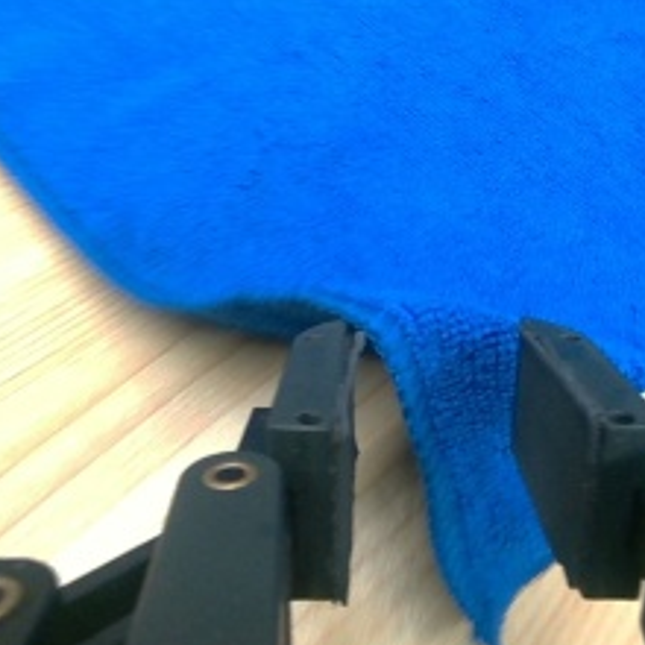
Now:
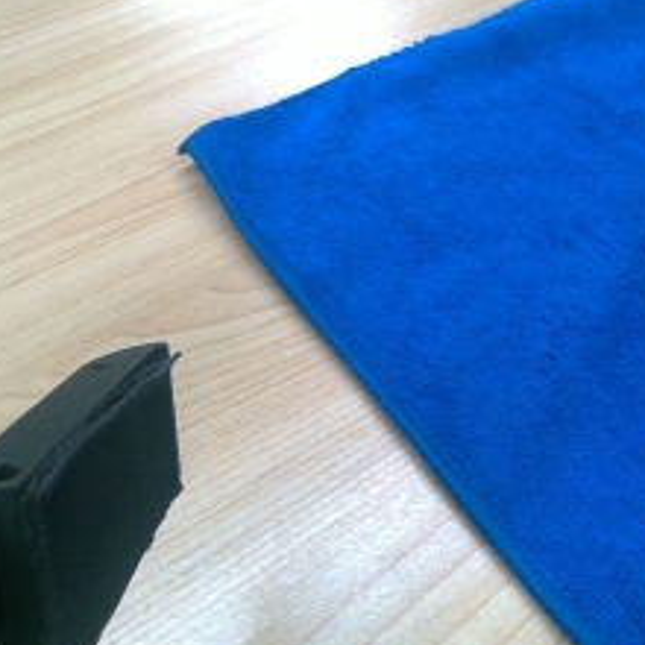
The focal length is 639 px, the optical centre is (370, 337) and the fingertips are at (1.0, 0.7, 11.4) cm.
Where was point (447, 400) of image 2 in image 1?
[128, 213]
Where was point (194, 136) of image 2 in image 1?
out of view
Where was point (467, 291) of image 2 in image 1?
[172, 106]
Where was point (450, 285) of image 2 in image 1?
[152, 100]
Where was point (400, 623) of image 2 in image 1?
[86, 470]
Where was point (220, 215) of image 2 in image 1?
out of view
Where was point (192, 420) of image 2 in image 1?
out of view
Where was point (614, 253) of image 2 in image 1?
[346, 69]
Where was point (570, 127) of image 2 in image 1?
out of view
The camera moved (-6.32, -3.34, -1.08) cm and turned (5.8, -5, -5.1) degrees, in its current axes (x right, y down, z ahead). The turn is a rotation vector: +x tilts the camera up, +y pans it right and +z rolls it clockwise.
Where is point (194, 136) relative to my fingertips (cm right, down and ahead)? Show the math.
Match in image 1: out of view, so can't triangulate
Estimated depth ≈ 23.0 cm
Right of the camera = (x − centre x) × depth / focal length = (194 − 370) × 23.0 / 639 = -6.3 cm
Down from the camera = (y − centre y) × depth / focal length = (136 − 337) × 23.0 / 639 = -7.2 cm
Offset = (right, down, depth) − fingertips = (-6.3, -7.2, 23.0) − (1.0, 0.7, 11.4) = (-7.3, -7.9, 11.6) cm
Between the fingers? no
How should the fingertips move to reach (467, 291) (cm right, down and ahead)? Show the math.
Match in image 1: (172, 106)
Lens distortion: small
Corrected for the turn = (172, 106) rotated by (-5.8, 5, 5.1) degrees = (254, 168)
Parallax in x = 254 − 467 = -213 px
Pixels from centre = 254 − 370 = -116 px
Depth = (focal length × move right − pixels from centre × move ahead) / parallax = (639 × (-6.32) − (-116) × (-1.08)) / (-213) = (-4038.48 − 125.28) / (-213) = -4163.76 / (-213) = 19.5 cm
Right of the camera = (x − centre x) × depth / focal length = (467 − 370) × 19.5 / 639 = 3.0 cm
Down from the camera = (y − centre y) × depth / focal length = (291 − 337) × 19.5 / 639 = -1.4 cm
Offset = (right, down, depth) − fingertips = (3.0, -1.4, 19.5) − (1.0, 0.7, 11.4) = (2.0, -2.1, 8.1) cm
Between the fingers? no
